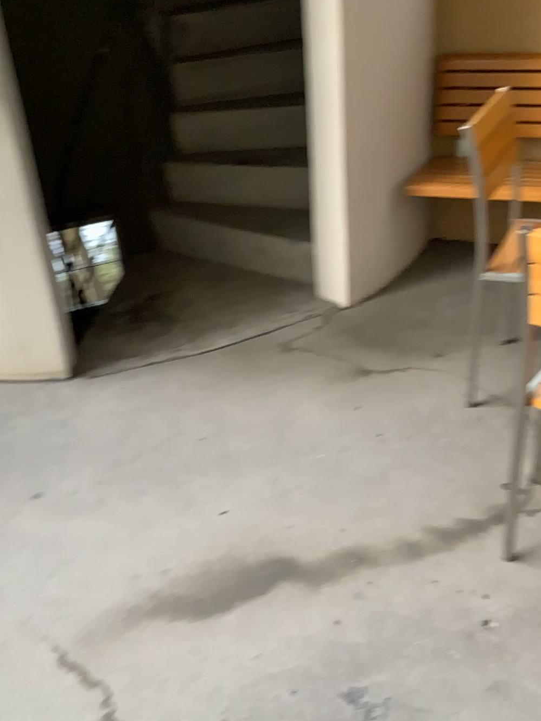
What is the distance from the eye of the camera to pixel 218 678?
1.83 metres

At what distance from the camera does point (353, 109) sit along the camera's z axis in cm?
315

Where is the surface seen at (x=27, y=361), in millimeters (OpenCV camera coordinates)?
(-836, 4, 2972)

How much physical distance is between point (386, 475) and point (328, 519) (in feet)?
0.81

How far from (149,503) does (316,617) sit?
0.63 m

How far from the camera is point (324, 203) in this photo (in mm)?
3210

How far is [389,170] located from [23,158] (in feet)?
4.71

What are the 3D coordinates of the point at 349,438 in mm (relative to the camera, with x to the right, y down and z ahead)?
(235, 235, 2601)

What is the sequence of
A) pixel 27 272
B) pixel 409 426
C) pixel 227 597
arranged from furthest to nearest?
pixel 27 272 > pixel 409 426 > pixel 227 597

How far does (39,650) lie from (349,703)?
2.30 ft

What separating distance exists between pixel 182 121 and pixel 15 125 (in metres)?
1.47

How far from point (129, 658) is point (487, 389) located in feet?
4.77

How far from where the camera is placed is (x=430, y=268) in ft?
12.2

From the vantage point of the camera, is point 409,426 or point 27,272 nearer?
point 409,426

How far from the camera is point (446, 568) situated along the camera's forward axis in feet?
6.87

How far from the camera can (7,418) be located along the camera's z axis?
282cm

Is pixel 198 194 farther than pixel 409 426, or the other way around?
pixel 198 194

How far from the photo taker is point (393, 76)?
3309mm

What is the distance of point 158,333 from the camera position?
3.32 m

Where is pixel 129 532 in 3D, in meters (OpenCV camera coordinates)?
(-0.37, 0.46, 2.28)

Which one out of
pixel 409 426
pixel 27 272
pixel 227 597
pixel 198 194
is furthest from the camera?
pixel 198 194

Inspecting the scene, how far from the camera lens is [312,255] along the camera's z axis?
3.35 meters
